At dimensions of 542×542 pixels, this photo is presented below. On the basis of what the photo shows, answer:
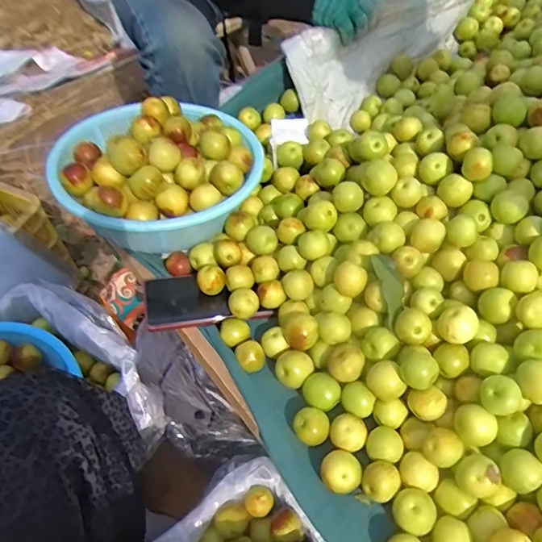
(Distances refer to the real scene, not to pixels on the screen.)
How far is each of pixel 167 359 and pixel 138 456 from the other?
0.13 meters

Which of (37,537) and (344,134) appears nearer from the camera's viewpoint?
(37,537)

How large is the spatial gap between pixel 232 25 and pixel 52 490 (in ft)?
3.41

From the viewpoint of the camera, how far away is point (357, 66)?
80.4cm

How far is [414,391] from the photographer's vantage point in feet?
1.56

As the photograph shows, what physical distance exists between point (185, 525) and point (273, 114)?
583mm

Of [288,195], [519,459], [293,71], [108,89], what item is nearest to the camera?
[519,459]

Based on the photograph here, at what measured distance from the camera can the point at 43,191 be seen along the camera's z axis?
1203 millimetres

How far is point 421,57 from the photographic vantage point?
85.7 centimetres

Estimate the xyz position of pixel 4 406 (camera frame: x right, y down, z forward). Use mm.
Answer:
(-223, 113, 405)

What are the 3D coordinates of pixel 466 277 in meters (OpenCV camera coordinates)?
(0.215, 0.008, 0.533)

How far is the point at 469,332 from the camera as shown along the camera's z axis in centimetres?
48.7

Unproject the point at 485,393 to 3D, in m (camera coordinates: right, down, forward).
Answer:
(0.199, 0.113, 0.448)

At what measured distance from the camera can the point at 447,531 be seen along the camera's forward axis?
42.9 centimetres

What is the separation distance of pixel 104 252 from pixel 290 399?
0.77 meters

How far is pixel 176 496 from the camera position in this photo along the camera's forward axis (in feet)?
2.54

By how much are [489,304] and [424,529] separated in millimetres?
227

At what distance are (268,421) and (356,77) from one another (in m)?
0.59

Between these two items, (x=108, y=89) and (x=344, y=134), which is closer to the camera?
(x=344, y=134)

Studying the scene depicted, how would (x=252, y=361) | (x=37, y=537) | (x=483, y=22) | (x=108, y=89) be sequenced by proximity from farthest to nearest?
1. (x=108, y=89)
2. (x=483, y=22)
3. (x=252, y=361)
4. (x=37, y=537)

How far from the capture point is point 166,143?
0.58m

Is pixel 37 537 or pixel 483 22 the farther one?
pixel 483 22

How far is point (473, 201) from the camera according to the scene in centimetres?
56.5
